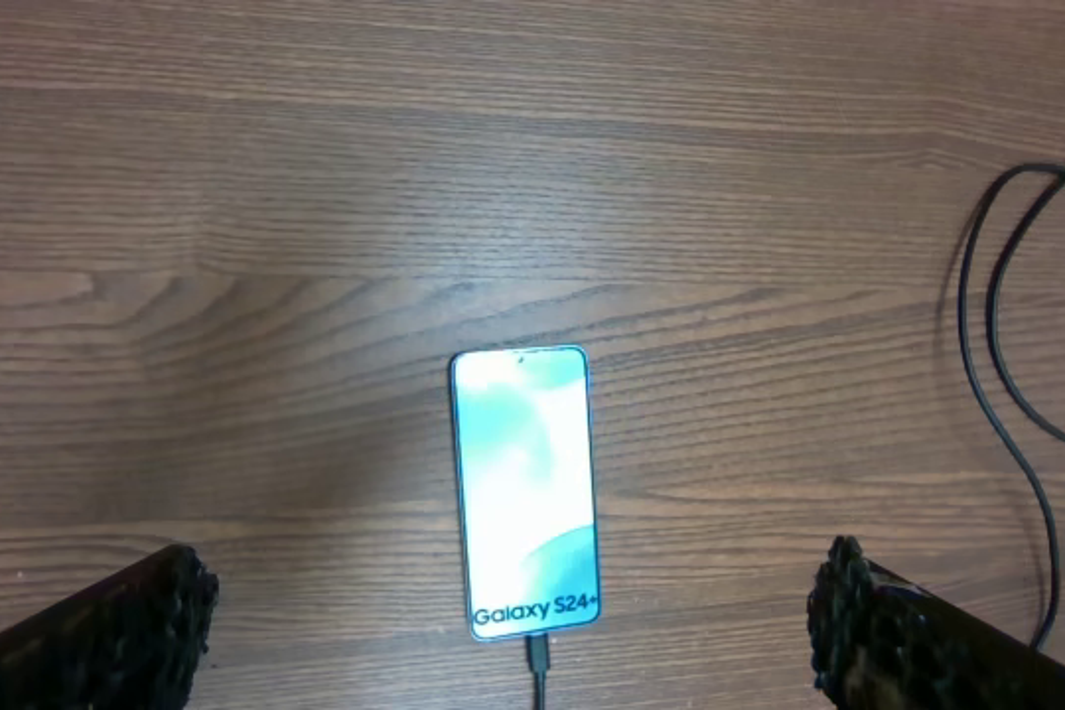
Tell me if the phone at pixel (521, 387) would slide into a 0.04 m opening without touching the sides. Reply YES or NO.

NO

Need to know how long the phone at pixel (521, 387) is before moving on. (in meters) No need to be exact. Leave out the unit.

0.16

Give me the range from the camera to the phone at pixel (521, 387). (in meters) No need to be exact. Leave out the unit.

0.35

